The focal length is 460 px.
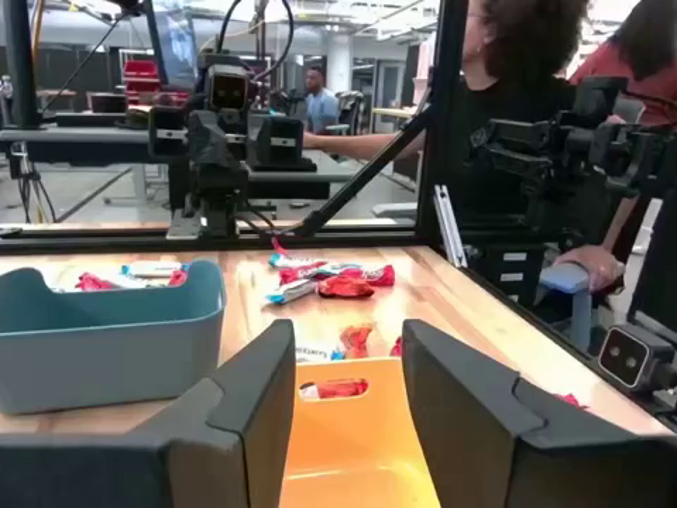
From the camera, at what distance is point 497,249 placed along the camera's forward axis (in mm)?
847

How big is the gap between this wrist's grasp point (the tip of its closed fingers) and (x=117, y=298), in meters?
0.407

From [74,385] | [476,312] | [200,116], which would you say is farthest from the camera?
[476,312]

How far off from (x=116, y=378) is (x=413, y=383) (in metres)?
0.315

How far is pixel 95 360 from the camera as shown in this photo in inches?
12.90

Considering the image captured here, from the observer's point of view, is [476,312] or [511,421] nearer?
[511,421]

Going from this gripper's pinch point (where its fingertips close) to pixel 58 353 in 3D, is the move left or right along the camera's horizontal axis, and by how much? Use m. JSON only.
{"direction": "left", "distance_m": 0.206}

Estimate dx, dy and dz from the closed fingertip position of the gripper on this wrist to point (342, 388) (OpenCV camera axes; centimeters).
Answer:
(-0.1, 7.6, 21.5)

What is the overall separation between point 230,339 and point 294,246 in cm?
30.8

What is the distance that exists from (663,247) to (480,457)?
2884mm

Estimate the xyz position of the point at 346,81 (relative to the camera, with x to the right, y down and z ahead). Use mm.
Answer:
(62, -1566, 4167)

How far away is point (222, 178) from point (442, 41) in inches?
15.61

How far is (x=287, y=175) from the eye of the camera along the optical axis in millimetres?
1068

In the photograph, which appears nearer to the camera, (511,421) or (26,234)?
(511,421)

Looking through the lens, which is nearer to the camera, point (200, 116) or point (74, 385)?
point (74, 385)

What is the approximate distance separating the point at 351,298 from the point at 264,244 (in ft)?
0.743

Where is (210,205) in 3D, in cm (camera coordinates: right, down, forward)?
(-20.5, -7.8, 72.1)

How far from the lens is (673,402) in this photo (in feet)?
1.348

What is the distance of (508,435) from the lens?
2.44 inches

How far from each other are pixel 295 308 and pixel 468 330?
0.201 m

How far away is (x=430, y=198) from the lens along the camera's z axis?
795 mm

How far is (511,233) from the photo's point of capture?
33.96 inches

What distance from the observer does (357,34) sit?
409.7cm

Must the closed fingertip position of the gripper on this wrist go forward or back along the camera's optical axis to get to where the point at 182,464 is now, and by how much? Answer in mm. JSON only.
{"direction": "back", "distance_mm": 72}

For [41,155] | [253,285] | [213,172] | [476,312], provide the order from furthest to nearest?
[41,155]
[213,172]
[253,285]
[476,312]

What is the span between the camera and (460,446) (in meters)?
0.076

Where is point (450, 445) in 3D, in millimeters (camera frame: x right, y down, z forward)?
(19, 33, 80)
